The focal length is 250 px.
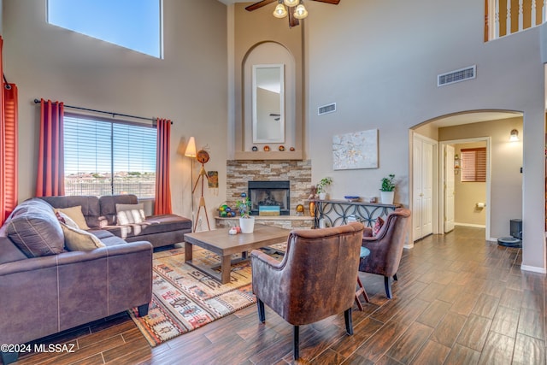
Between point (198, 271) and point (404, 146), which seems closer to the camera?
point (198, 271)

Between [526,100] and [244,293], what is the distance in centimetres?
449

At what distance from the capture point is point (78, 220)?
3805 millimetres

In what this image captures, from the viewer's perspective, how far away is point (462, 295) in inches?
107

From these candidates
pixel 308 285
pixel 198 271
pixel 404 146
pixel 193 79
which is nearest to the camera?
pixel 308 285

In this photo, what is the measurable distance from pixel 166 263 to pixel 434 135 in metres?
5.98

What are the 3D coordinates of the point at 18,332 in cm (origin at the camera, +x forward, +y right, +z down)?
(171, -172, 101)

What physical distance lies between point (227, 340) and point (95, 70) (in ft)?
16.3

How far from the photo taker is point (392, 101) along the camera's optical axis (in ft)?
16.0

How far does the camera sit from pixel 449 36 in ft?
13.8

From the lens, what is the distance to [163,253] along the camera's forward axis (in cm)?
433

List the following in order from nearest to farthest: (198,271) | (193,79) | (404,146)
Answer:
1. (198,271)
2. (404,146)
3. (193,79)

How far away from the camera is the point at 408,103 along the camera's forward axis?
15.2 ft

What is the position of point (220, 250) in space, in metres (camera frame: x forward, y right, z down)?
(2.95, -0.61, 0.80)

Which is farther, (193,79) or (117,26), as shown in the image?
(193,79)

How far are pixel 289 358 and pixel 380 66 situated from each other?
207 inches

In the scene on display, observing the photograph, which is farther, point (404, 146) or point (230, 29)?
point (230, 29)

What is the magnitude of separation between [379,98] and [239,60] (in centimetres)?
358

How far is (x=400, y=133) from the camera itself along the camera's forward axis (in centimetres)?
475

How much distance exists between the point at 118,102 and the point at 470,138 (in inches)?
281

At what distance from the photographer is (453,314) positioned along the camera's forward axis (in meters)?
2.33

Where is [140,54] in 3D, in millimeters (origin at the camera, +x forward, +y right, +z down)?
(5031, -2640, -2547)

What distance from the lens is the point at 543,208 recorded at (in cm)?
333
